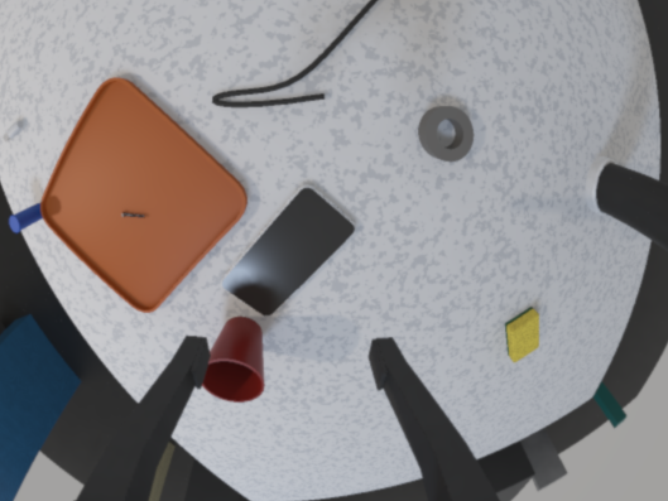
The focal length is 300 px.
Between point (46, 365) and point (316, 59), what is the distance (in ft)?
6.665

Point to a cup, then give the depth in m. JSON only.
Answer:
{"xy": [243, 350], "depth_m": 0.299}

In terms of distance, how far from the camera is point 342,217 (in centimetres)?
31.4

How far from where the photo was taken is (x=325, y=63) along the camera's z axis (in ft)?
0.835

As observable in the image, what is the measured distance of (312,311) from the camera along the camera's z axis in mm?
370

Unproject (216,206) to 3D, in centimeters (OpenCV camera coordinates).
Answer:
(-12.4, -4.8, 29.8)

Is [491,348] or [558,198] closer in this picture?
[558,198]

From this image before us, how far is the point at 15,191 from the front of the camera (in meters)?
0.243

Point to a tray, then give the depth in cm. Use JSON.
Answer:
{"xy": [138, 178], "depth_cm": 27.3}

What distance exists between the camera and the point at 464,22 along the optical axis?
0.797 feet

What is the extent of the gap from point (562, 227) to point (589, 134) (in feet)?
0.486

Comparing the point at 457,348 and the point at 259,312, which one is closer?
the point at 259,312

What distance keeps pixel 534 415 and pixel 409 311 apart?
62.0cm

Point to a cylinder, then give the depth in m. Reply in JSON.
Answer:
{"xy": [25, 217], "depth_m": 0.229}

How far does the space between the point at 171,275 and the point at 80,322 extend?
22.2 cm

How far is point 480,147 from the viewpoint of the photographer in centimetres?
30.5

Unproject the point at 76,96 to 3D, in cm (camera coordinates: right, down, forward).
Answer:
(-29.1, -18.6, 22.0)

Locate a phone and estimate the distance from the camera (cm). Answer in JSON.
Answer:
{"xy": [288, 251], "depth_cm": 32.4}

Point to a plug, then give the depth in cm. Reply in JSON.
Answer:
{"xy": [13, 130], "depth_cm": 19.9}

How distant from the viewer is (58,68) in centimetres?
19.8

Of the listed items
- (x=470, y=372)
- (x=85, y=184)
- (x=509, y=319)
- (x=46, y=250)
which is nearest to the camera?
(x=85, y=184)

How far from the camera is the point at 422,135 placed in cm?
28.4
